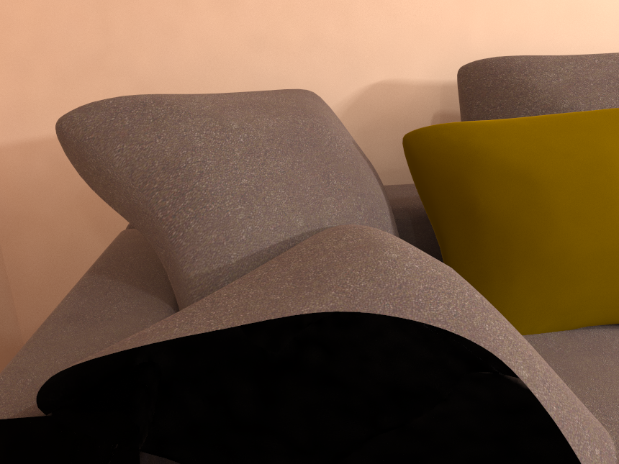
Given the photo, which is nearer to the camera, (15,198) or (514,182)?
(514,182)

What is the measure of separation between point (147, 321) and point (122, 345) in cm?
22

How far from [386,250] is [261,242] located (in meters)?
0.26

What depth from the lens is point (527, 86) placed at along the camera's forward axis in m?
1.61

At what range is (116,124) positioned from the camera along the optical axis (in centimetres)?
118

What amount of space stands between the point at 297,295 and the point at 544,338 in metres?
0.66

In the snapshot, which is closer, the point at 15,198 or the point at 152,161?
the point at 152,161

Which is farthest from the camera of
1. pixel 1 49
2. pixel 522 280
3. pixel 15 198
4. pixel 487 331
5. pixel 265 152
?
pixel 15 198

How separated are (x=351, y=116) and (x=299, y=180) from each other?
0.78 m

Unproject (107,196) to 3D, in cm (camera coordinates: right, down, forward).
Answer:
(-38, -7, 119)

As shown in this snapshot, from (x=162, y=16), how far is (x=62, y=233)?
79 centimetres

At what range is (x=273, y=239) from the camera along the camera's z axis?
1.16 metres

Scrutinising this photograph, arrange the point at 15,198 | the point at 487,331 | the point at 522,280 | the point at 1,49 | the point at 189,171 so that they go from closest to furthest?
the point at 487,331 → the point at 189,171 → the point at 522,280 → the point at 1,49 → the point at 15,198

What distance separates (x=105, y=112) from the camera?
119 centimetres

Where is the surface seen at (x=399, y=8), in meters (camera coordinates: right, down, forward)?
(0.26, -0.65, 1.87)

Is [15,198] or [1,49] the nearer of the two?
[1,49]

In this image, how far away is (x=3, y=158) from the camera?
203cm

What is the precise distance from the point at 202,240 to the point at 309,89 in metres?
0.96

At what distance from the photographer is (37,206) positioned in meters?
2.09

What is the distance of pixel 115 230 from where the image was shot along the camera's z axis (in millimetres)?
2116

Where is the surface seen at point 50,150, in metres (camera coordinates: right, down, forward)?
(-0.83, -0.26, 2.03)

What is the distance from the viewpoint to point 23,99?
197 centimetres

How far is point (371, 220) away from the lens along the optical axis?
1.37 m
